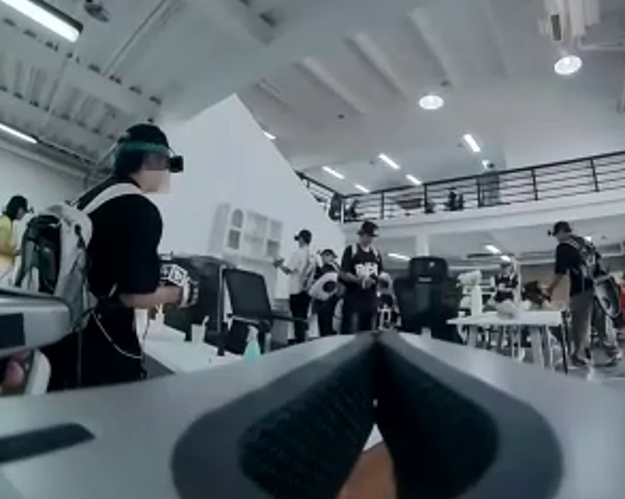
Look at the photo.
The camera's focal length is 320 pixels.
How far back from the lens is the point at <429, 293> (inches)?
87.7in
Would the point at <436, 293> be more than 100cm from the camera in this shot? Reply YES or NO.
YES
